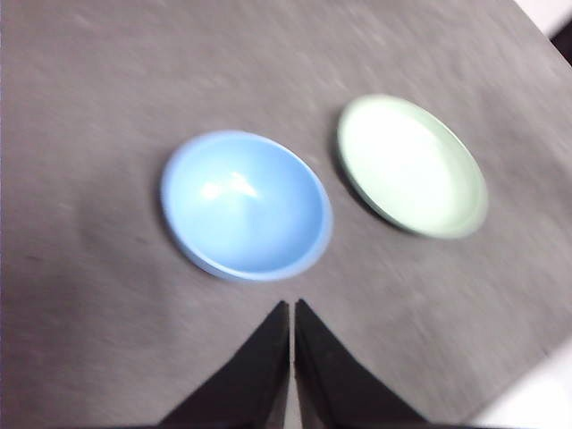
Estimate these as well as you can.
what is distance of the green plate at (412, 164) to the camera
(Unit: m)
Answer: 0.51 meters
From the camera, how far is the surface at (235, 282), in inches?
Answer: 14 inches
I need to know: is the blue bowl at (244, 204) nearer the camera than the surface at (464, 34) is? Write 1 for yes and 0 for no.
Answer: 1
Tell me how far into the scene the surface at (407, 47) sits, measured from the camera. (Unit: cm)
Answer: 66 centimeters
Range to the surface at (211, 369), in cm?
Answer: 30 centimeters
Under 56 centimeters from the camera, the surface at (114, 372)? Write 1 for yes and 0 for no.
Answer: 1
